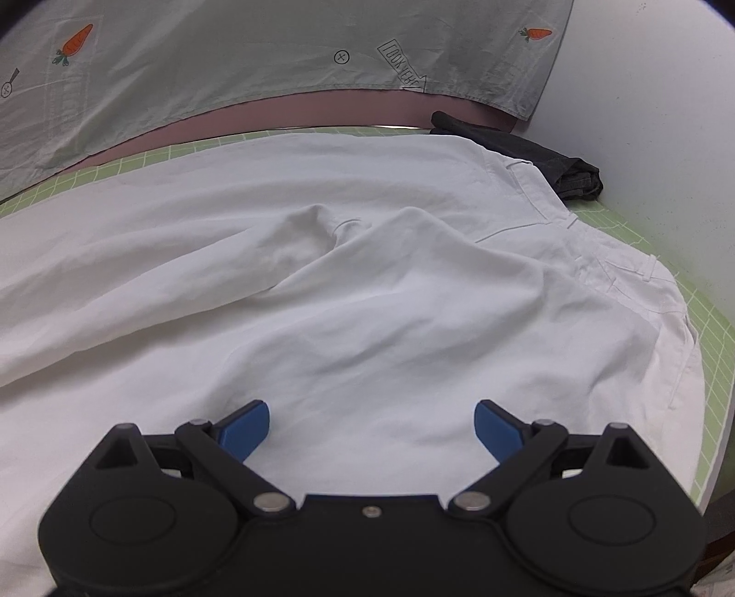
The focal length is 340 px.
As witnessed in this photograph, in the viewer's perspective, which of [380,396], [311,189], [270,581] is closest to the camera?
[270,581]

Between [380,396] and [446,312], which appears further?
[446,312]

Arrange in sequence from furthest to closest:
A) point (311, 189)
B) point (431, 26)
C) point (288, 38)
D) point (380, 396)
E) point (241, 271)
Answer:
point (431, 26) → point (288, 38) → point (311, 189) → point (241, 271) → point (380, 396)

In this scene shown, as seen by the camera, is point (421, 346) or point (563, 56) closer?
point (421, 346)

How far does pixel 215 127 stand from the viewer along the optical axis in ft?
1.40

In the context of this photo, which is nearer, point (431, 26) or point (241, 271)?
point (241, 271)

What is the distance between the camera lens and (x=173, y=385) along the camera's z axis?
145mm

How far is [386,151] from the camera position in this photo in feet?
1.23

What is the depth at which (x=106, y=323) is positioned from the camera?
5.70 inches

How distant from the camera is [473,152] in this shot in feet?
1.26

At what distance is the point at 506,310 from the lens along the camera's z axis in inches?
8.04

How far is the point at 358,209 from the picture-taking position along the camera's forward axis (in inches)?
10.41

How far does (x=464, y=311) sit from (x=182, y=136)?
1.565 ft

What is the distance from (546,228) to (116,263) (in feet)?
1.19

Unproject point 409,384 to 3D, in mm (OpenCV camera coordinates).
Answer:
(18, 33, 170)

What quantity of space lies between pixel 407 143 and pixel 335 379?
1.103 feet

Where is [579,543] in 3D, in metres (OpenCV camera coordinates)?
(0.033, 0.037, 0.039)

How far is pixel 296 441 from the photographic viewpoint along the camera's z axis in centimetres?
14.2

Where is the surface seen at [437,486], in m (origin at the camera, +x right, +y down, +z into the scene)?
(0.028, 0.074, 0.137)

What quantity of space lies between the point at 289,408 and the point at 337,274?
9.0 centimetres

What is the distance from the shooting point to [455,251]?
22.9 cm

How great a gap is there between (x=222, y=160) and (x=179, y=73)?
0.21 m

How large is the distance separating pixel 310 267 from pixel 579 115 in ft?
2.15
